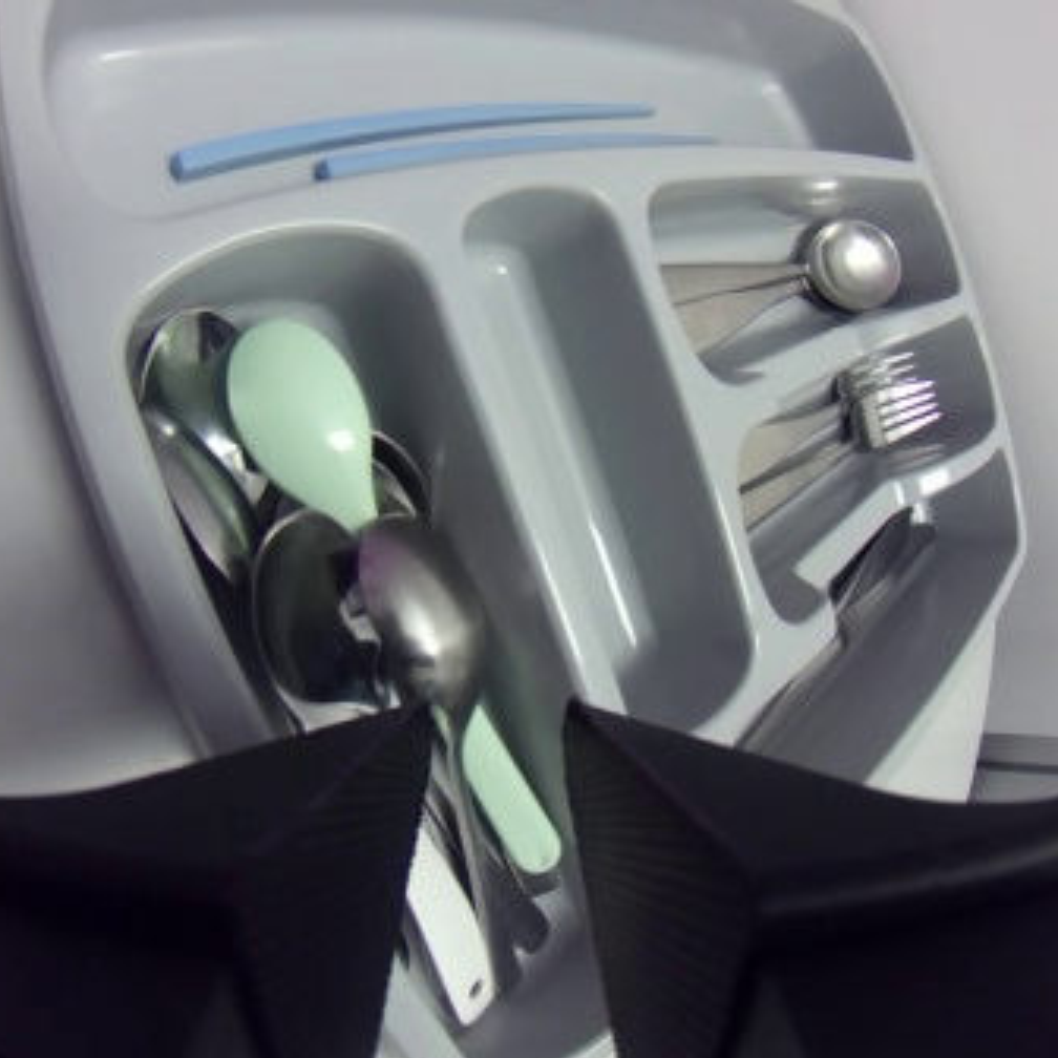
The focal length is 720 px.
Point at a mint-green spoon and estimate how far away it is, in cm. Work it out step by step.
Position in the image: (316, 410)
Edge pixels: (253, 462), (361, 390)
Apparent size = √((361 − 253)² + (462 − 390)²) = 130 px
Real size ≈ 2.5 cm
Distance = focal length × real size / apparent size = 720 × 2.5 / 130 = 13.8 cm
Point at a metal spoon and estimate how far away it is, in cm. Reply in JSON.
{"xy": [395, 615], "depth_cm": 13.2}
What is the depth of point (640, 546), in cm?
18.2
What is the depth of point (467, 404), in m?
0.134
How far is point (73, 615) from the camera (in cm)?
12.0
